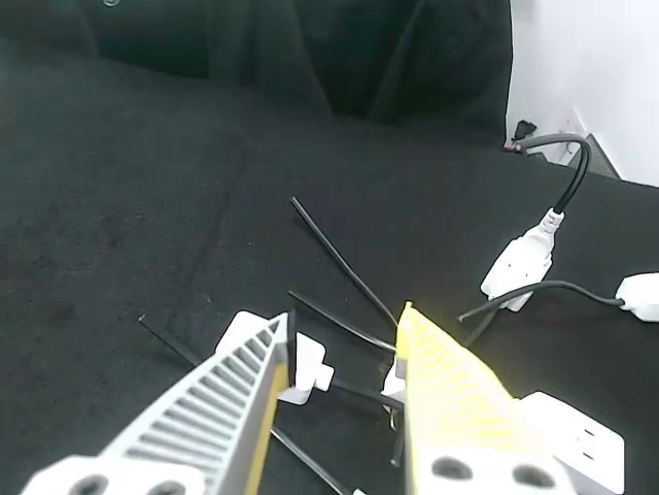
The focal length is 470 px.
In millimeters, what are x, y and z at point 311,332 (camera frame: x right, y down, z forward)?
(-4, 51, 262)

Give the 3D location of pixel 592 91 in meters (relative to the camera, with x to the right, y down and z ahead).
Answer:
(0.729, -0.399, 1.251)

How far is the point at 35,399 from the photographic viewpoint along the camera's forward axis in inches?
8.31

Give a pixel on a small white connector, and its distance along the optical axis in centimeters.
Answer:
(304, 367), 22.6 centimeters

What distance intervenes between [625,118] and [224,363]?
1.291m

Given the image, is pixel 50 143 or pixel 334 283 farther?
pixel 50 143

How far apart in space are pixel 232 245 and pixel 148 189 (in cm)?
7.4

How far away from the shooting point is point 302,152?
0.381 metres

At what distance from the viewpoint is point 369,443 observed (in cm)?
22.5

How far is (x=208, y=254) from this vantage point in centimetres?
28.8

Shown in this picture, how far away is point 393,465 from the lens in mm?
219

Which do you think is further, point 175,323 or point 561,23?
point 561,23

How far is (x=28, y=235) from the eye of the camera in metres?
0.272

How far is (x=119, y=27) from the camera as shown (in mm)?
423

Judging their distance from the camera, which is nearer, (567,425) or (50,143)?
(567,425)

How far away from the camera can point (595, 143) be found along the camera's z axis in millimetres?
1176

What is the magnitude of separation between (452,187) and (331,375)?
0.217 metres

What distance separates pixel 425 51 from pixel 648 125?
0.868 m
